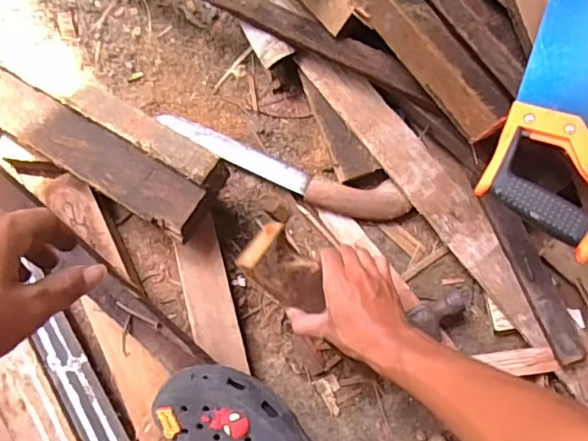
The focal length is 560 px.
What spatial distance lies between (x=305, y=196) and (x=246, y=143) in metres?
0.11

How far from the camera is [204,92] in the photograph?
762 mm

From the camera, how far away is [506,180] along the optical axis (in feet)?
1.78

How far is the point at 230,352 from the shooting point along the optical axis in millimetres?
654

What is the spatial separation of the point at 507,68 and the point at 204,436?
18.65 inches

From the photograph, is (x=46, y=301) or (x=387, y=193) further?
(x=387, y=193)

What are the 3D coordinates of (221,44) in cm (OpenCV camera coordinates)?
(-10.1, -24.4, 77.2)

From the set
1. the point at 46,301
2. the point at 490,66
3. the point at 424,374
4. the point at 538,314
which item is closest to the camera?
the point at 46,301

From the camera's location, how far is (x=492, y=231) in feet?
2.21

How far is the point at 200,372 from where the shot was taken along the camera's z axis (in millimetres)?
541

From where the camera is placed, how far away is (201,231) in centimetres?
67.9

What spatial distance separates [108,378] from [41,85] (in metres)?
0.36

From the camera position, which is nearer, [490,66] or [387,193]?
[490,66]

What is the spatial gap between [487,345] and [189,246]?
1.270ft

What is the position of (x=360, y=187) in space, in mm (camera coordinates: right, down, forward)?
(85, -42, 711)

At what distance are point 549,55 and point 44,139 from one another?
0.56 m

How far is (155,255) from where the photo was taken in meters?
0.71

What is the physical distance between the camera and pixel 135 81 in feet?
2.52

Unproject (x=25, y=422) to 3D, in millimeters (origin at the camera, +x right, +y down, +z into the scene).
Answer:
(-309, 233, 640)

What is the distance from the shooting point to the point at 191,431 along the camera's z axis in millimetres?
535

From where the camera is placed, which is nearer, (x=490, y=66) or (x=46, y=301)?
(x=46, y=301)

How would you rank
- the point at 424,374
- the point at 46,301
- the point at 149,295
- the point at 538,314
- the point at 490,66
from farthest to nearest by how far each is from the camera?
the point at 149,295
the point at 538,314
the point at 490,66
the point at 424,374
the point at 46,301

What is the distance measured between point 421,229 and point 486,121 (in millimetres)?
192
